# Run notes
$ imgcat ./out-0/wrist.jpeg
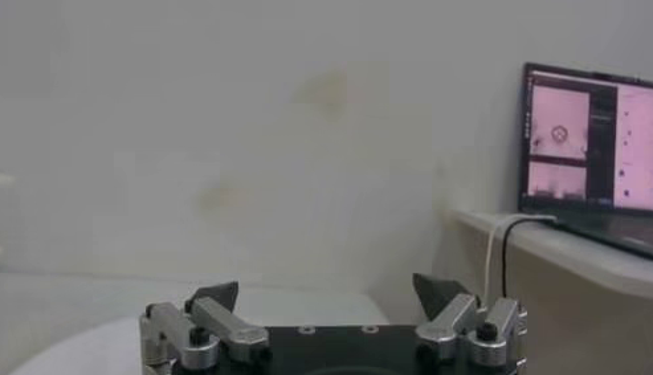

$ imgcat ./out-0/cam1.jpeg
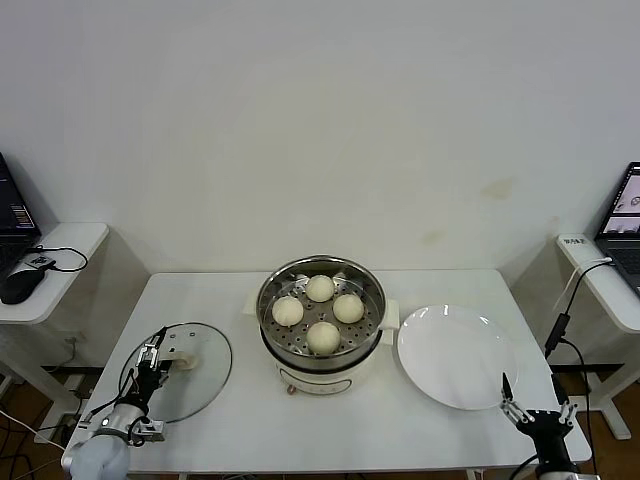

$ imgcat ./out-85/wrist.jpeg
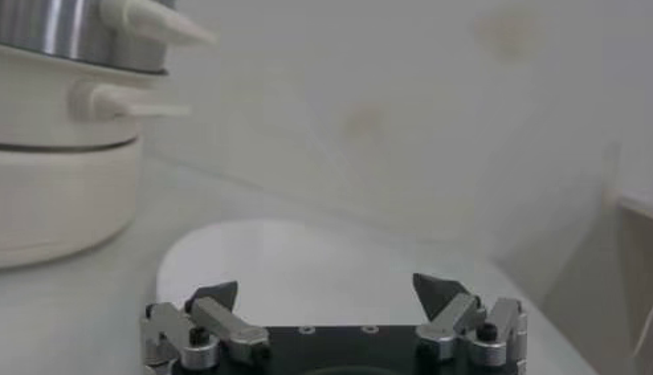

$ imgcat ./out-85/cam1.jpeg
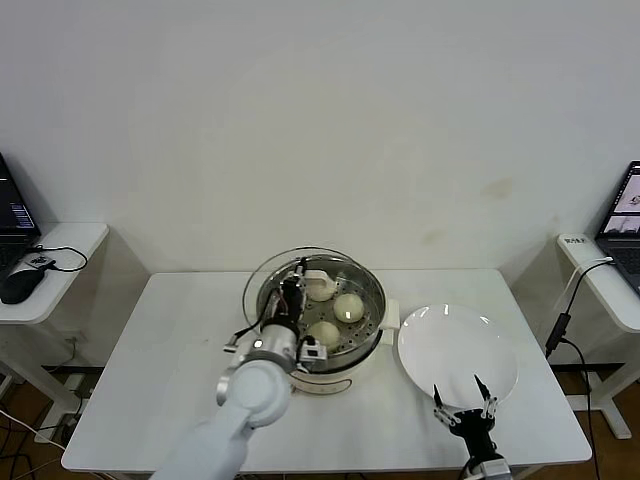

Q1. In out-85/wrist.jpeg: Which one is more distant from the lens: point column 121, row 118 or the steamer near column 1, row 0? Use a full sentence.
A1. Between point column 121, row 118 and the steamer near column 1, row 0, the more distant from the lens is point column 121, row 118.

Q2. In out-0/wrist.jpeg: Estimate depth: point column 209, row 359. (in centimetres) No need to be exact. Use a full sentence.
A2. The photo places point column 209, row 359 at a depth of 14 cm.

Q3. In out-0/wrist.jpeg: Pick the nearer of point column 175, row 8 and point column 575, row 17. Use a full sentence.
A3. Out of point column 175, row 8 and point column 575, row 17, closest to the camera is point column 175, row 8.

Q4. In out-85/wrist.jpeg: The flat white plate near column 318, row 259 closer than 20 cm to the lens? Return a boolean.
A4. False

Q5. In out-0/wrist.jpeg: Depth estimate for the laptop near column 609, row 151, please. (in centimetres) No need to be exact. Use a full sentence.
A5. The laptop near column 609, row 151 sits 79 cm from the camera.

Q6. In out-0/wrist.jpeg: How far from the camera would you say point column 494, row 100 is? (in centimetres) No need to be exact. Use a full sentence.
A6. Point column 494, row 100 sits 76 cm from the camera.

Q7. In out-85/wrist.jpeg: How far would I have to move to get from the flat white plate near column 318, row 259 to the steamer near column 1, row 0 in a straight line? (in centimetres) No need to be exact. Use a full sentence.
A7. Between the flat white plate near column 318, row 259 and the steamer near column 1, row 0, the distance is 33 cm.

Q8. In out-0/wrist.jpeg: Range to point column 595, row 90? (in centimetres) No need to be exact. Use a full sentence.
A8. In camera coordinates, point column 595, row 90 has a depth of 79 cm.

